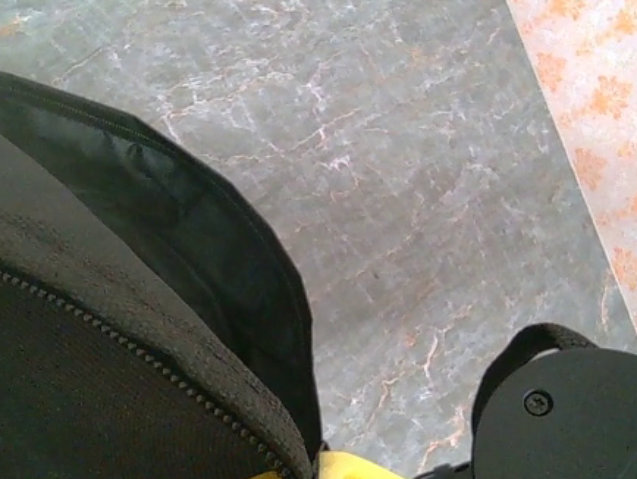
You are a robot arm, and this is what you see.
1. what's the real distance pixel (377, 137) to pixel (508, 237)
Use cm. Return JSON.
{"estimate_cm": 17.9}
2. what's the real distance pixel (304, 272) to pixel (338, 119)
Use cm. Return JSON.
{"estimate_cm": 15.3}
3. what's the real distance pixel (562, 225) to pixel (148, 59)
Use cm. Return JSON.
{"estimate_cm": 47.9}
